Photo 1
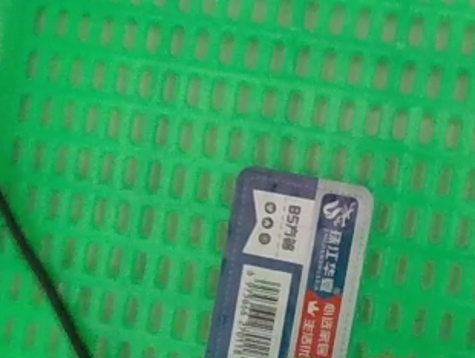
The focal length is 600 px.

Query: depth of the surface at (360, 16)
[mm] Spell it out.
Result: one hundred forty-eight millimetres
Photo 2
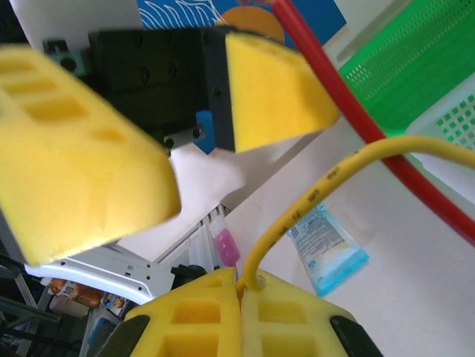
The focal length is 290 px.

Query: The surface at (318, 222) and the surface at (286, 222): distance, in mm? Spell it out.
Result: four hundred fifty-five millimetres
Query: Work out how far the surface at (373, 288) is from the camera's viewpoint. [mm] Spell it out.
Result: three hundred eighty-six millimetres
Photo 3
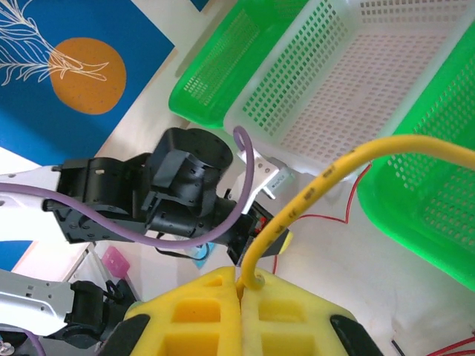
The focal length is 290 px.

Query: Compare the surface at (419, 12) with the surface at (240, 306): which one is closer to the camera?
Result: the surface at (240, 306)
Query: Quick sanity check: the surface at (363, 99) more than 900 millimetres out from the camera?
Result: no
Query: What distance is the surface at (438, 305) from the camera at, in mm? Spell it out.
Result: two hundred ninety-five millimetres
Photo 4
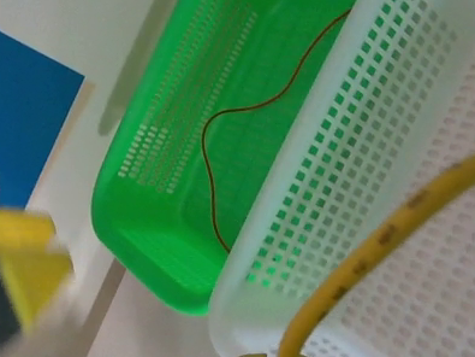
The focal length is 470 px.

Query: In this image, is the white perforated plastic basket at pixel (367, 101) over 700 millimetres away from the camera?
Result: no
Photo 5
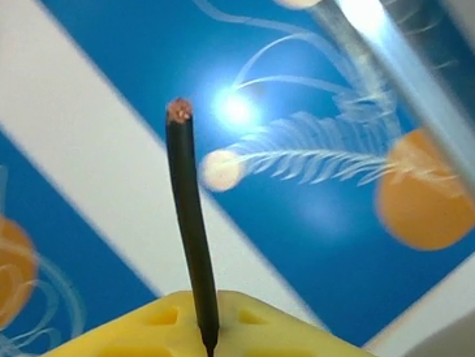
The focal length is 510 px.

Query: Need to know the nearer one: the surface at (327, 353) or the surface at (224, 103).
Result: the surface at (327, 353)
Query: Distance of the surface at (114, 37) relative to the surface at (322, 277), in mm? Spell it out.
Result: three hundred eighty-seven millimetres
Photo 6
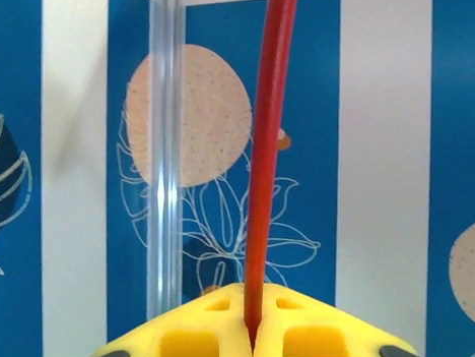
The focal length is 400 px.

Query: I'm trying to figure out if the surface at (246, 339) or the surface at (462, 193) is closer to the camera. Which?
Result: the surface at (246, 339)
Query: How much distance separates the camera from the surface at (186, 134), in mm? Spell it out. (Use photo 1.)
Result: one hundred fifty-nine millimetres
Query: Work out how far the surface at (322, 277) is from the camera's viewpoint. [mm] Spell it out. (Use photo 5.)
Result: six hundred sixty-five millimetres
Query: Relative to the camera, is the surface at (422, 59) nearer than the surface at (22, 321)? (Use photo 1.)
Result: yes
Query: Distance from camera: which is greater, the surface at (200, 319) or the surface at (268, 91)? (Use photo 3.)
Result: the surface at (268, 91)
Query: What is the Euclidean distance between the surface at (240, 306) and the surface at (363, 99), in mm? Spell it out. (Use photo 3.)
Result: four hundred sixty-eight millimetres
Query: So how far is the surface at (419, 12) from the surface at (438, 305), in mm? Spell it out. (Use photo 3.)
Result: four hundred seventeen millimetres
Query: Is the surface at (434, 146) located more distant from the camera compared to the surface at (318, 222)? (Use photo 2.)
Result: no
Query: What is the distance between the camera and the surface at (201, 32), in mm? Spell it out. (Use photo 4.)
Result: five hundred forty-five millimetres
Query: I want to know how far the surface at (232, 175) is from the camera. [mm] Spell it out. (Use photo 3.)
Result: five hundred seventy-one millimetres
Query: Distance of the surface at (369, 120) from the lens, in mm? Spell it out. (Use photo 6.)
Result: five hundred sixty-one millimetres
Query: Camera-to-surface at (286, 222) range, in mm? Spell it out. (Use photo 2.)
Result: sixty-eight millimetres
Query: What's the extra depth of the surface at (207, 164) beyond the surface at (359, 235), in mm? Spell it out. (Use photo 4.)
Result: one hundred seventy-seven millimetres
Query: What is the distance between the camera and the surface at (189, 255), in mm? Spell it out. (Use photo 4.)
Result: four hundred eighty-six millimetres
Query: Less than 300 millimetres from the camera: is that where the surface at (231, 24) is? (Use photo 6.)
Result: no
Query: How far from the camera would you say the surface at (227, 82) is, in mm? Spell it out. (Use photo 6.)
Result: six hundred twenty-six millimetres
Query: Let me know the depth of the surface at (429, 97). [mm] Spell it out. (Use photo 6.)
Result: five hundred thirty-three millimetres
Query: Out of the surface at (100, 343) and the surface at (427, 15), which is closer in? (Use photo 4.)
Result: the surface at (427, 15)
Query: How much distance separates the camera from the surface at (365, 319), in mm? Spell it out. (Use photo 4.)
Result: three hundred fifty-nine millimetres
